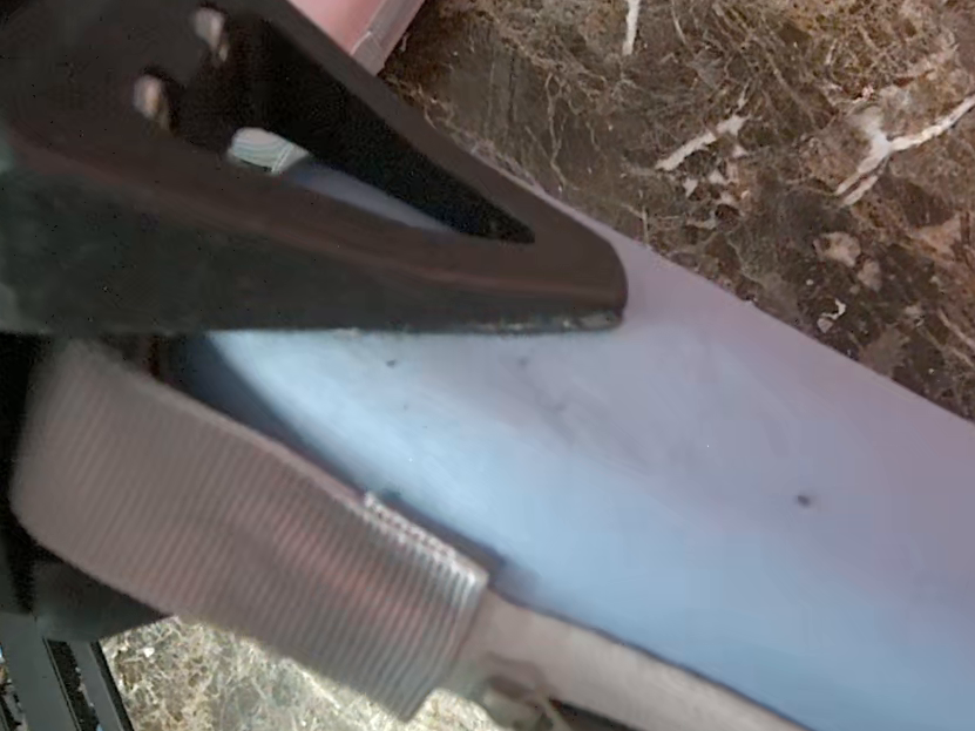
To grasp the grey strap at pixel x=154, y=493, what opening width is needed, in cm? I'd estimate 2.2 cm.
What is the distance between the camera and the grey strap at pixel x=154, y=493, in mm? Estimated at 89 mm.
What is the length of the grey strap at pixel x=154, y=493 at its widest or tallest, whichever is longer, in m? Around 0.055 m long.
